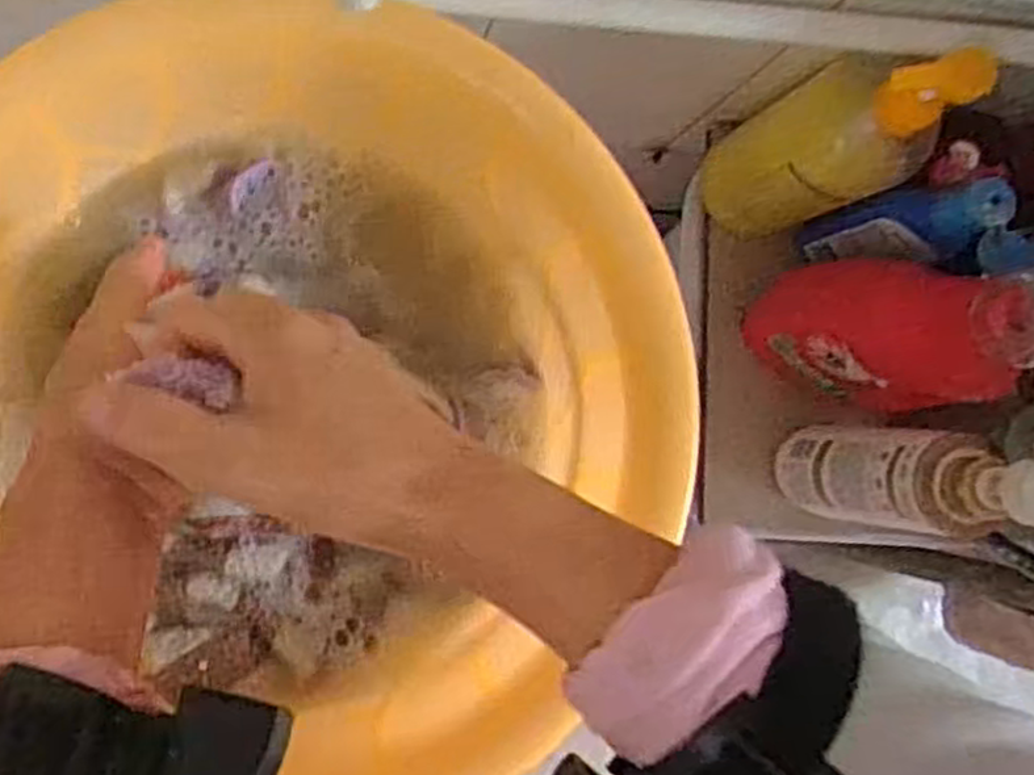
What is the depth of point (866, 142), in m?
0.599
